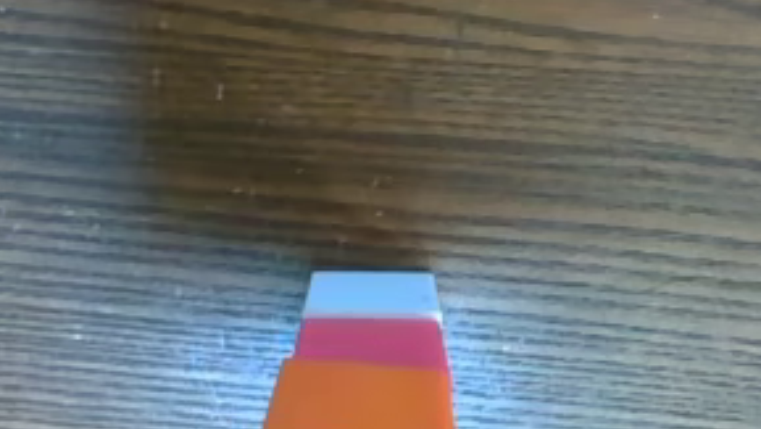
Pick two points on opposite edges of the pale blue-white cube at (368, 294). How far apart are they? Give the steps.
Real size ≈ 2.5 cm
Endpoints: (309, 293), (436, 296)
Size in the image = √((436 - 309)² + (296 - 293)²) = 127 px
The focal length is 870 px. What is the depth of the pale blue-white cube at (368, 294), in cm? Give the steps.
Depth = focal length × real size / size in the image = 870 × 2.5 / 127 = 17.1 cm
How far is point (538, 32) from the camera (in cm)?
16.7
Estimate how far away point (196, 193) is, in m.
0.179
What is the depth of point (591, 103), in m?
0.171
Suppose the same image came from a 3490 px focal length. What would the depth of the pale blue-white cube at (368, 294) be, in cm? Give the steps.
Depth = focal length × real size / size in the image = 3490 × 2.5 / 127 = 68.7 cm
